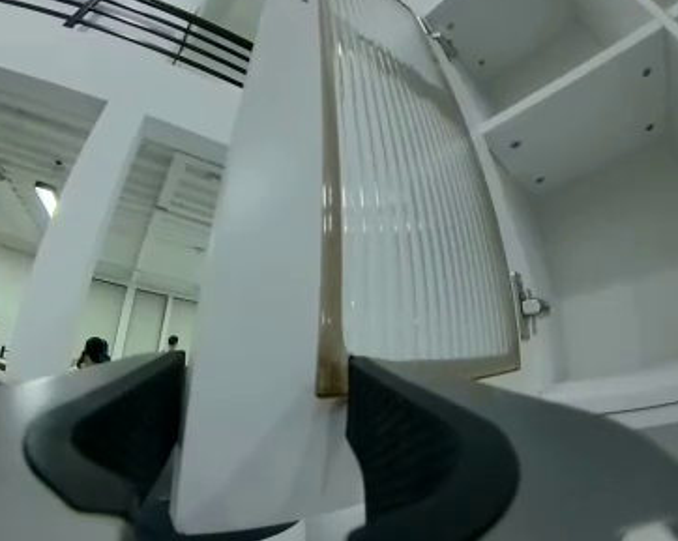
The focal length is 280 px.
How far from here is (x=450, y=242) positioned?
0.685 feet

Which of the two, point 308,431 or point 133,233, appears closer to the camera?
point 308,431

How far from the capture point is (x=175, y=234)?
2.782m

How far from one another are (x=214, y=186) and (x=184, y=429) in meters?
2.261

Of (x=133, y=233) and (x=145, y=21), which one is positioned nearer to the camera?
(x=145, y=21)

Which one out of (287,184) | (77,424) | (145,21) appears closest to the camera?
(77,424)

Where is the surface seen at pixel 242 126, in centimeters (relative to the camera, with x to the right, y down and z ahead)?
(-3.8, -6.0, 10.2)

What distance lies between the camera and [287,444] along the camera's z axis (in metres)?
0.095

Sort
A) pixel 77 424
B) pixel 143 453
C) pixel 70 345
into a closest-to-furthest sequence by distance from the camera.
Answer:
pixel 77 424
pixel 143 453
pixel 70 345

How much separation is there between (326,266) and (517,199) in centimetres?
38.2

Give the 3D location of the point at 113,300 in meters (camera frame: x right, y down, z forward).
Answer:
(-4.443, 0.791, 4.550)

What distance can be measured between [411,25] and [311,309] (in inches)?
17.99

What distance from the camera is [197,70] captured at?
57.14 inches

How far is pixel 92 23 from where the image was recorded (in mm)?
915

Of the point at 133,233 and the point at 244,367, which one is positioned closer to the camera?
the point at 244,367

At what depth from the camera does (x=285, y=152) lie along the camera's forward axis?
4.42 inches

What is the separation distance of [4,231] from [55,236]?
14.179 ft

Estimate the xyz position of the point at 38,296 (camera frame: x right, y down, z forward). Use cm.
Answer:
(-105.7, 15.3, 66.5)

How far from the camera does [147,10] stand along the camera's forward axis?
1206mm

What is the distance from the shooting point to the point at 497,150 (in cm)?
35.6

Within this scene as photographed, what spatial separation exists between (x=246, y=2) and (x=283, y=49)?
3.700 metres

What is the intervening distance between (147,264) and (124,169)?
3.348 m

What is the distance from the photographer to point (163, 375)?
71mm
